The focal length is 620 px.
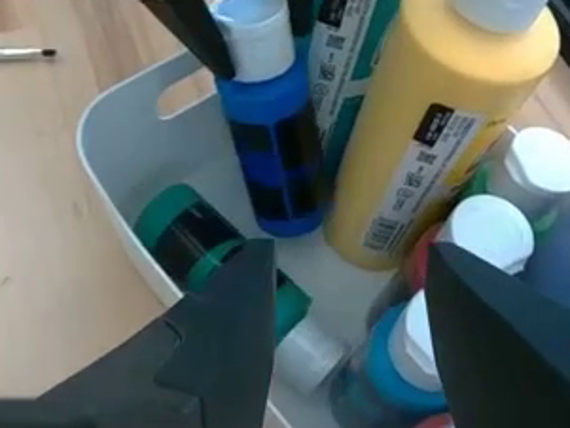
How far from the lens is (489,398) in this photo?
80 mm

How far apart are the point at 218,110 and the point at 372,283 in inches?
4.13

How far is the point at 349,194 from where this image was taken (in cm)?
24.8

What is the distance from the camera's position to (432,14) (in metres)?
0.172

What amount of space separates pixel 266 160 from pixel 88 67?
14.4 centimetres

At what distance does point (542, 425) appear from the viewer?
6.6cm

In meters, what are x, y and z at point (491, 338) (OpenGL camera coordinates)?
(0.026, -0.016, -0.078)

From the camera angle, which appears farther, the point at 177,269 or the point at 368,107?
the point at 177,269

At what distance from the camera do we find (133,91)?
228 mm

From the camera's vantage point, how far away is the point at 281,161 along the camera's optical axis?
9.21 inches

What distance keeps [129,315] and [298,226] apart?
0.081 m

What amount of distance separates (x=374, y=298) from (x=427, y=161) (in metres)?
0.094

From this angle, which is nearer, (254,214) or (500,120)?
(500,120)

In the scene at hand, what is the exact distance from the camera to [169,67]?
232mm

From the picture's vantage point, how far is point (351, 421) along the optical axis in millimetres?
236

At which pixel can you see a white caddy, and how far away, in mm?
[112,137], 234 mm

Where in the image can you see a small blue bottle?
(269,137)

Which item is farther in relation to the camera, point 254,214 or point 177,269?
point 254,214

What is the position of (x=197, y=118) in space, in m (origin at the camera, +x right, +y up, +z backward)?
(-0.038, 0.042, -0.270)
